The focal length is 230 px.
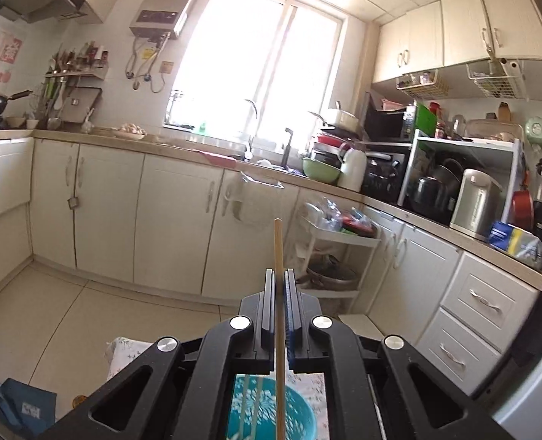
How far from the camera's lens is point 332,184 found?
1264 millimetres

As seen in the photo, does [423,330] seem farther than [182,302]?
No

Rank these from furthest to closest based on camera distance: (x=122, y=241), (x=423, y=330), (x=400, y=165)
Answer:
1. (x=400, y=165)
2. (x=122, y=241)
3. (x=423, y=330)

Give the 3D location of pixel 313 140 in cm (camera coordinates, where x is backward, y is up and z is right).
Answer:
(-140.5, 50.4, 26.9)

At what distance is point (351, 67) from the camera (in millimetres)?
1502

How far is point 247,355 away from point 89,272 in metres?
1.349

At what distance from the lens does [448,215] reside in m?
0.929

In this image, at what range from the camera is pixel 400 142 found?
48.07 inches

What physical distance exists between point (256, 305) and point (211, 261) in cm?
106.8

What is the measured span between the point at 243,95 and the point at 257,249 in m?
1.073

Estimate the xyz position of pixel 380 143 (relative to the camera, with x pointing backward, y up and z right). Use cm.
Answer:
(-135.2, 49.7, 70.8)

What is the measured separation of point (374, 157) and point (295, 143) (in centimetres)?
57.8

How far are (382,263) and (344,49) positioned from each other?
1633 millimetres

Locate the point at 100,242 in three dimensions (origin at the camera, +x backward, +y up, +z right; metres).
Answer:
(-0.941, -0.114, -0.852)

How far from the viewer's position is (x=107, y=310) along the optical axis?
2.871 feet

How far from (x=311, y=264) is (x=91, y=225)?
1.100 meters

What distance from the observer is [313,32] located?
56.09 inches

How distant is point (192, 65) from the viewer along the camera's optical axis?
1.294 metres

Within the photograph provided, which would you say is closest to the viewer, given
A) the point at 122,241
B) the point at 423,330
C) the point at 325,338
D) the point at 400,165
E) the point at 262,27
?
the point at 325,338

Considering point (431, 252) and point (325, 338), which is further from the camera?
point (431, 252)

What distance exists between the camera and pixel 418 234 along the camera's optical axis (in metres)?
0.824

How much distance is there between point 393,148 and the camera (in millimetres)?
1229

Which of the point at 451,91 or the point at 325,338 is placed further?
the point at 451,91
